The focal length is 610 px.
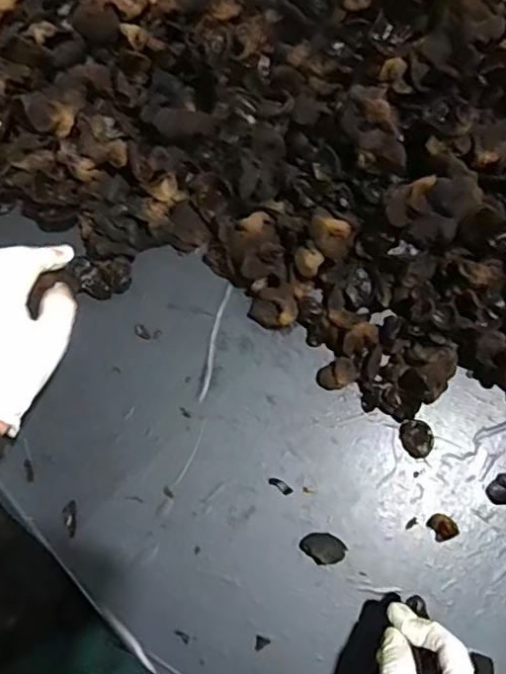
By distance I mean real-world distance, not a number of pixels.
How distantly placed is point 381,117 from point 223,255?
0.578 ft

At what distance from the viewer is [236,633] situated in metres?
0.482

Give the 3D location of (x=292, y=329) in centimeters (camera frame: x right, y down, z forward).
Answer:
(3.5, -0.7, 54.0)

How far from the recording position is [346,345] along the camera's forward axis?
52.4 centimetres

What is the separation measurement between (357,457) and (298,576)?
0.107 metres

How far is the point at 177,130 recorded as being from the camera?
538 millimetres

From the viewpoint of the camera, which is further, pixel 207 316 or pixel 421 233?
pixel 207 316

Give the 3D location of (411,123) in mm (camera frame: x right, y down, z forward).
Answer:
(129, -173, 494)

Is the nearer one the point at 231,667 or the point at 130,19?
the point at 231,667

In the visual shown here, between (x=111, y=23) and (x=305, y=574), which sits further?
(x=111, y=23)

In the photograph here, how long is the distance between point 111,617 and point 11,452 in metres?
0.160

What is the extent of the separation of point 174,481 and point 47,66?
379 millimetres

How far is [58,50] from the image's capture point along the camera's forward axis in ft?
1.805

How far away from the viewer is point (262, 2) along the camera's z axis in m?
0.492

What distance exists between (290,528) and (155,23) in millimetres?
454

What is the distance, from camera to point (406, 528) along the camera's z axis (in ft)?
1.639

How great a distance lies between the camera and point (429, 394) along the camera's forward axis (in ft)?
1.676

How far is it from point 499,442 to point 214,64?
40.2 cm

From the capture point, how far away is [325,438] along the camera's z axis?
0.517 metres

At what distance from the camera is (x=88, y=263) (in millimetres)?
554

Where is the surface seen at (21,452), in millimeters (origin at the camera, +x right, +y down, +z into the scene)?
(-197, 98, 523)
